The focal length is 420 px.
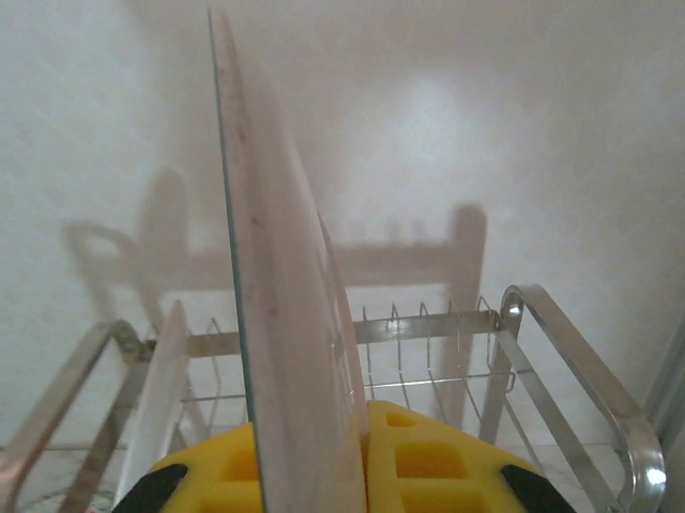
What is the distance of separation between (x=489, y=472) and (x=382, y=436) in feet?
0.061

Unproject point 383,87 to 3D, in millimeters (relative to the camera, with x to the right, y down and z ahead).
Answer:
(39, -163, 395)

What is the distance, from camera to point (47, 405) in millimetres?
293

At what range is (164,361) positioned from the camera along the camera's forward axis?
26.2cm

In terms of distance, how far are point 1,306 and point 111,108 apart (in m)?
0.350

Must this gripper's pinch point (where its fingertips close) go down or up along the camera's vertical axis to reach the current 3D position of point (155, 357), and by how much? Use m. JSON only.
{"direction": "down", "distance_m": 0.022}

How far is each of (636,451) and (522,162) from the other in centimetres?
28.6

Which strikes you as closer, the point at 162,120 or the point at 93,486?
the point at 93,486

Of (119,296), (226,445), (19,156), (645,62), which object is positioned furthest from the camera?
(119,296)

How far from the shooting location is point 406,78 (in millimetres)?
391

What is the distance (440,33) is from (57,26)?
34.3cm

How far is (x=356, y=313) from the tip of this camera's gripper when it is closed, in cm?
45.3

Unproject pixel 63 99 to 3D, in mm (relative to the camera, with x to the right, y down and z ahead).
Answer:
(-273, -157, 409)

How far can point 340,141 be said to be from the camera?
42.3 cm

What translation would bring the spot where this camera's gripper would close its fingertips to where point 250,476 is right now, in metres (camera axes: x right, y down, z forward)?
(-0.016, 0.001, -0.021)

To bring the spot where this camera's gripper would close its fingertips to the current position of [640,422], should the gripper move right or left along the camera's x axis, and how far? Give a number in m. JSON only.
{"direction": "right", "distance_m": 0.179}

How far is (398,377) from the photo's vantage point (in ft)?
2.007

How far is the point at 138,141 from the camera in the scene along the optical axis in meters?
0.429

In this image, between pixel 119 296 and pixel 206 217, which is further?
pixel 119 296

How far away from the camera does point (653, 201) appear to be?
0.455m

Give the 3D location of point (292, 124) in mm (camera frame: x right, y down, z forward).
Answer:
(-49, -134, 415)

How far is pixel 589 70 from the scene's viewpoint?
38.6cm

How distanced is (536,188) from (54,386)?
476 mm

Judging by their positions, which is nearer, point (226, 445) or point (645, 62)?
point (226, 445)

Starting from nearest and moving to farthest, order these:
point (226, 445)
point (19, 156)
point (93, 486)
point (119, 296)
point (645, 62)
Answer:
1. point (226, 445)
2. point (93, 486)
3. point (645, 62)
4. point (19, 156)
5. point (119, 296)

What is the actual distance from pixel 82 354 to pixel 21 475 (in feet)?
0.330

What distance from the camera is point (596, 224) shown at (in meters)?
0.471
